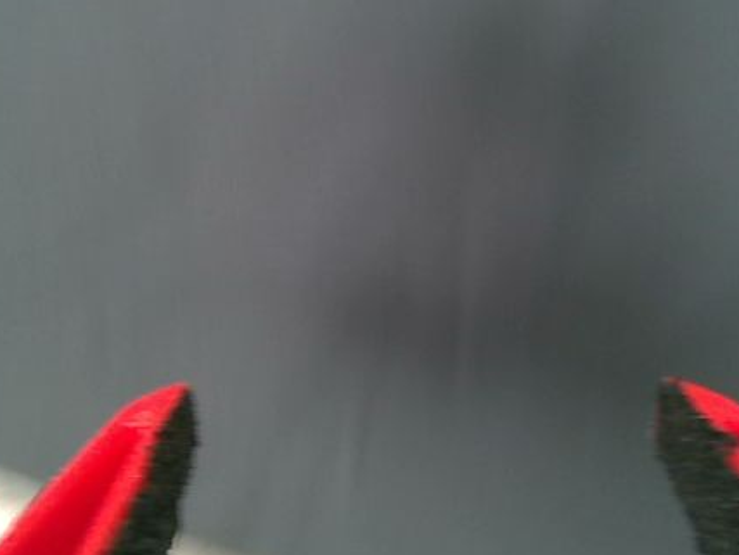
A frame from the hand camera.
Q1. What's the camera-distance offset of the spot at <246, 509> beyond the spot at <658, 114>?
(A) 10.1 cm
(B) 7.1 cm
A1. B

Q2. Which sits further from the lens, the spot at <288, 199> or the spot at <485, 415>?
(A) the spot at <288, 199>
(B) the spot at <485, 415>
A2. B

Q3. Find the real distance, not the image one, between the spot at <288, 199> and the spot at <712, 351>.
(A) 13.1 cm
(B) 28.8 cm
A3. A

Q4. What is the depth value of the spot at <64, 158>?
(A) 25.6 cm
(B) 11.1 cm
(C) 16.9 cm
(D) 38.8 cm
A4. C

